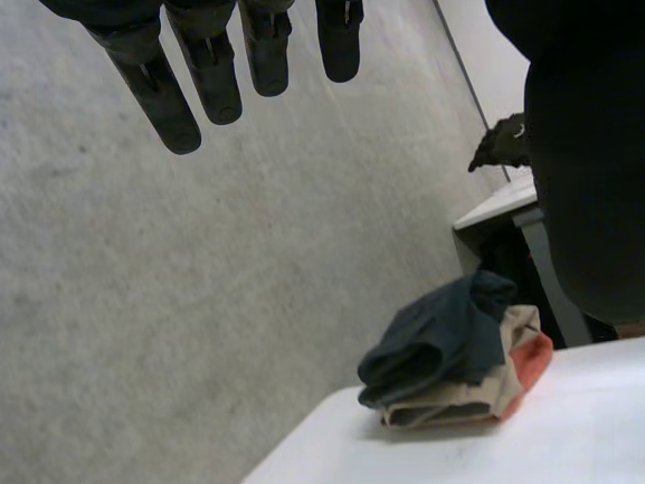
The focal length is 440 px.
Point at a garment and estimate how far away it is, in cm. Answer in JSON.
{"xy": [444, 337], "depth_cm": 53.2}
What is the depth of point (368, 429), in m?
0.701
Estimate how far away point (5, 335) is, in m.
0.538
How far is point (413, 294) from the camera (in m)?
1.355
